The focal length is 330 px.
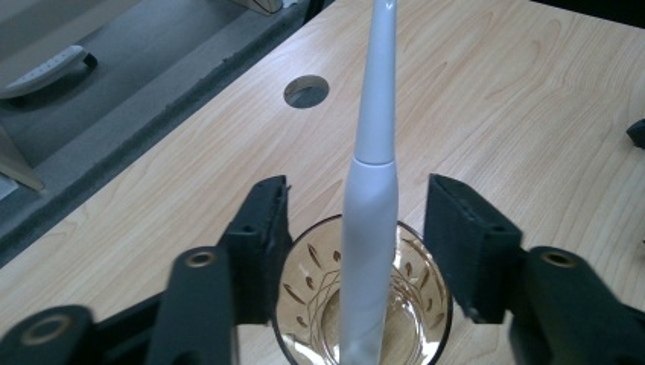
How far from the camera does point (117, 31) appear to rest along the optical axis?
1.62 meters

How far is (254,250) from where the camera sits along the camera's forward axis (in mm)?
71

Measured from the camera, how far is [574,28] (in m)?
0.34

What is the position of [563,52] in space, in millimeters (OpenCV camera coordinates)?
(239, -129, 325)

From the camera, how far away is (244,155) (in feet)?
1.05

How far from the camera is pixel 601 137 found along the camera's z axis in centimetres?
27.0

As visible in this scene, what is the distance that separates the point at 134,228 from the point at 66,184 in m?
1.12

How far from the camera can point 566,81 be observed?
0.31 metres

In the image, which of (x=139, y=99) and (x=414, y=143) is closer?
(x=414, y=143)

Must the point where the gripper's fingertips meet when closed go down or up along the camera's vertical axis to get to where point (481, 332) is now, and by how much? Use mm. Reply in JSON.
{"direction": "down", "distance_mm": 89}

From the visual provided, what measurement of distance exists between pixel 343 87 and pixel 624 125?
0.25 metres

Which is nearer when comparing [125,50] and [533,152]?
[533,152]

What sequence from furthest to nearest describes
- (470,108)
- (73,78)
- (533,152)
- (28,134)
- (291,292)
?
(73,78) > (28,134) > (470,108) > (533,152) > (291,292)

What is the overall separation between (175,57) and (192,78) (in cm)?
19.0

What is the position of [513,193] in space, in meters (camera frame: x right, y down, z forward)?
(0.149, 0.009, 0.257)

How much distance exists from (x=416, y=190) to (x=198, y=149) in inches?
8.47

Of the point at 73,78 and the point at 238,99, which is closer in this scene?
the point at 238,99

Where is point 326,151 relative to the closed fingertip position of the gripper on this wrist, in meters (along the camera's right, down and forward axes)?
(-0.006, -0.037, 0.194)

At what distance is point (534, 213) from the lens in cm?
24.6

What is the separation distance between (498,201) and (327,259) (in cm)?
15.4

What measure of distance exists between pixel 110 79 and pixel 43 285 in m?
1.43

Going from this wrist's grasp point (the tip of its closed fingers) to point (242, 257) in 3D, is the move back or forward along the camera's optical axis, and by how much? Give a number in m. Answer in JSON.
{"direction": "back", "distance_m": 0.042}

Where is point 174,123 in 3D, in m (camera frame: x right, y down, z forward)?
(-0.557, -0.220, 1.232)

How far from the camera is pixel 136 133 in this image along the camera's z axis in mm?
1227

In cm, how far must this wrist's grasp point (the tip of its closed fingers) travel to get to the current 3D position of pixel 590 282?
6.8

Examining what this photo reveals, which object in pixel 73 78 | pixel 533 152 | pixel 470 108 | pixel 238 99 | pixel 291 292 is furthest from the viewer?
pixel 73 78

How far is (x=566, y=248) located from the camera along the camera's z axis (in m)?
0.23
